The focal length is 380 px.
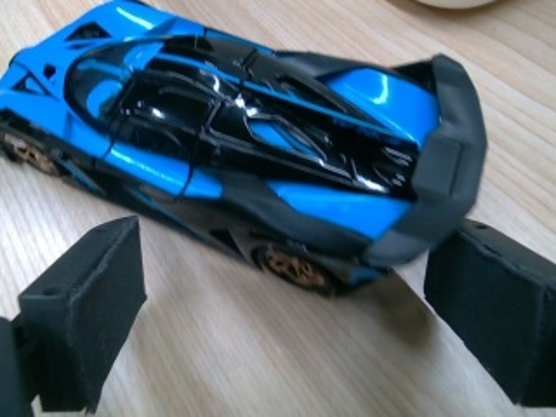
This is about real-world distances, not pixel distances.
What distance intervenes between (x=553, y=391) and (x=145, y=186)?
9.8cm

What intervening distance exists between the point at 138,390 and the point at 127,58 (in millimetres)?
99

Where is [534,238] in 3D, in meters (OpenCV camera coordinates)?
(0.079, 0.009, 0.123)

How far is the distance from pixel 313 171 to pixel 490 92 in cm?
9.9

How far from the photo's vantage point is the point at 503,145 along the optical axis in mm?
140

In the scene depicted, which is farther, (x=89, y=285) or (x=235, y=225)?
(x=235, y=225)

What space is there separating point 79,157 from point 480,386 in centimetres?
12.7

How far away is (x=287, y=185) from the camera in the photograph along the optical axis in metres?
0.097

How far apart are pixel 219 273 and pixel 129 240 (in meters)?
0.038

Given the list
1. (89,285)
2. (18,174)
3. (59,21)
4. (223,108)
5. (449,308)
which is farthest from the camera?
(59,21)

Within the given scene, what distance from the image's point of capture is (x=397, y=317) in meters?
0.109

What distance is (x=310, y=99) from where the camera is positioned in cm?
10.5

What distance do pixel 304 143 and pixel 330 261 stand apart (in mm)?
32

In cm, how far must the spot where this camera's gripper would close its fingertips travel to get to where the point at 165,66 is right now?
6.1

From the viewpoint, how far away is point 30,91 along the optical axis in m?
0.117

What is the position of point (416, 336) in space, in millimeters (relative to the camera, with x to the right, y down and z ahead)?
(38, 35, 106)

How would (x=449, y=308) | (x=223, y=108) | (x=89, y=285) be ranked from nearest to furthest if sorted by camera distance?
(x=89, y=285)
(x=449, y=308)
(x=223, y=108)

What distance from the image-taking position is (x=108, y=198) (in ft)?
0.397

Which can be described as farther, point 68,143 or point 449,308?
point 68,143

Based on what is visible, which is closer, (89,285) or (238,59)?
(89,285)

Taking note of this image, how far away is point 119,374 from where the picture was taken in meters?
0.097

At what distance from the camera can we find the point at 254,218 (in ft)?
0.309

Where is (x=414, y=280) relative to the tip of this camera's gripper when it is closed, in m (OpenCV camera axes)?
(0.039, 0.015, 0.001)

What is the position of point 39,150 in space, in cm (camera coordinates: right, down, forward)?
(-7.6, -1.9, 11.5)

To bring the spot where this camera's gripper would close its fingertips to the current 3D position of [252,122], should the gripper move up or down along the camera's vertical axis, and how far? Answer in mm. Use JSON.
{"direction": "up", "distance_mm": 30}

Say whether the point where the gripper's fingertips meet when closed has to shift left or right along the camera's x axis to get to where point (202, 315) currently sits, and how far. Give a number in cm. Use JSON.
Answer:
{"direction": "left", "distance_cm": 2.2}

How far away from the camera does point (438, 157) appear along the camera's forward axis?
0.096 meters
